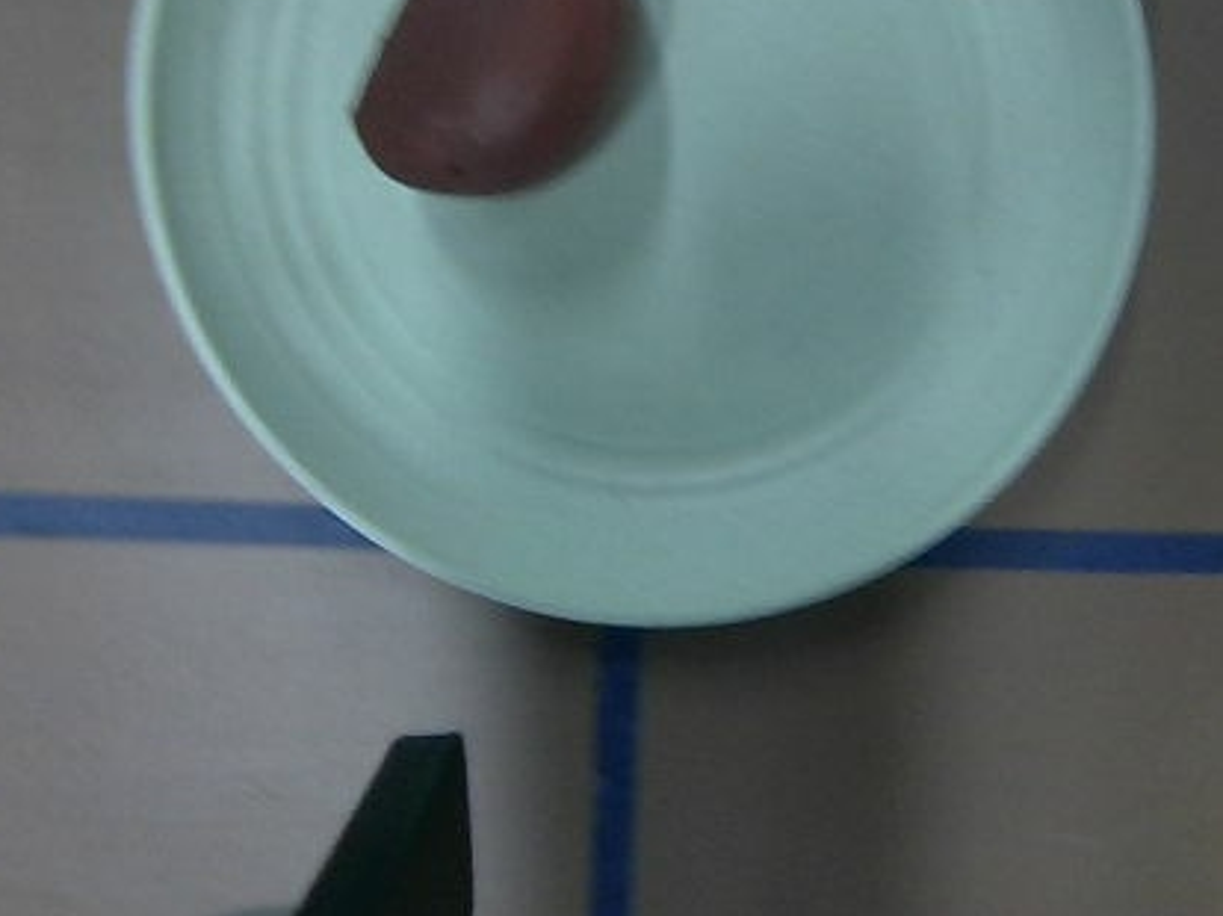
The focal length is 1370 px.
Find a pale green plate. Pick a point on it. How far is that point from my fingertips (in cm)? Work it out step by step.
Where the fingertips would meet: pixel (875, 761), depth ≈ 16.0 cm
Pale green plate: pixel (692, 382), depth ≈ 30.1 cm
Forward = object depth - fingertip depth = 30.1 - 16.0 = 14.1 cm
Right of the fingertips ≈ -3.0 cm
Down from the fingertips ≈ -3.2 cm
Distance = √(forward² + right² + down²) = √(14.1² + (-3.0)² + (-3.2)²) = 14.8 cm
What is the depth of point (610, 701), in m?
0.317
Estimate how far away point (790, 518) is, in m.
0.298
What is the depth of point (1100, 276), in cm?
28.4
